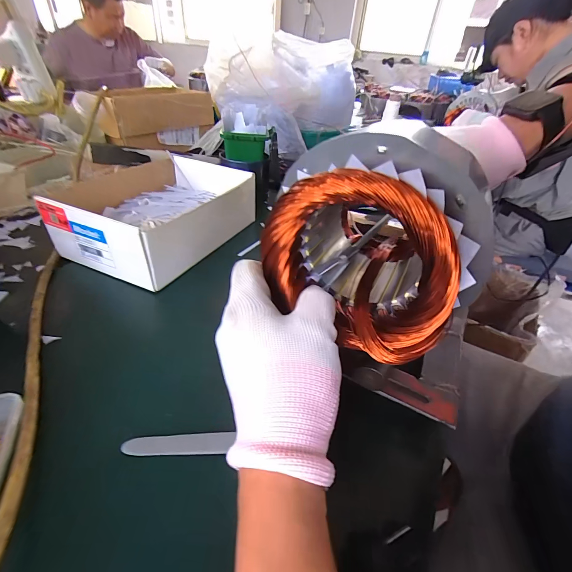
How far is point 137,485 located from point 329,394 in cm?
19.9

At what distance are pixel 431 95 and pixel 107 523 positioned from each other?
2.344 metres

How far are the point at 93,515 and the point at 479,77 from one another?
5.384 feet

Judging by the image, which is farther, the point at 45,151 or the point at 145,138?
the point at 145,138

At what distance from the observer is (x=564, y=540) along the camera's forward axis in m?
0.312

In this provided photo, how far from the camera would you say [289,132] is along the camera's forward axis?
71.8 centimetres

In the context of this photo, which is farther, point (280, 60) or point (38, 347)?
point (280, 60)

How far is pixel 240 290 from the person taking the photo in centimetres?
19.6

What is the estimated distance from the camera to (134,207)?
436 mm

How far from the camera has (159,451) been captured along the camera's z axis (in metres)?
0.210

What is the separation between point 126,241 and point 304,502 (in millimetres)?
292

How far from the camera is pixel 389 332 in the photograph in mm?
182

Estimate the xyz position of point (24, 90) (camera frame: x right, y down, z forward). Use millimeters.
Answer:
(-565, -422, 639)

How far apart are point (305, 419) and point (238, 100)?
0.746 meters

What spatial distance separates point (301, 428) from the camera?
0.481 ft

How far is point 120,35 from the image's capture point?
1.840 meters

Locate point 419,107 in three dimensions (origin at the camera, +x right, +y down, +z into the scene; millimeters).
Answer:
(781, -1045, 1733)

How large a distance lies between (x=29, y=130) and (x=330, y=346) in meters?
0.805

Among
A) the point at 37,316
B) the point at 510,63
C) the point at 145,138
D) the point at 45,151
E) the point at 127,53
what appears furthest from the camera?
the point at 127,53

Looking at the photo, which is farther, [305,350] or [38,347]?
[38,347]

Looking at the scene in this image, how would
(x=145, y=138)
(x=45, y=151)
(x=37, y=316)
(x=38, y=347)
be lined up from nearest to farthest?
(x=38, y=347) < (x=37, y=316) < (x=45, y=151) < (x=145, y=138)

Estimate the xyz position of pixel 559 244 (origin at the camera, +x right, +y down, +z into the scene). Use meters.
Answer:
(0.974, -0.147, 1.053)

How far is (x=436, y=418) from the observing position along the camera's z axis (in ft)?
0.710
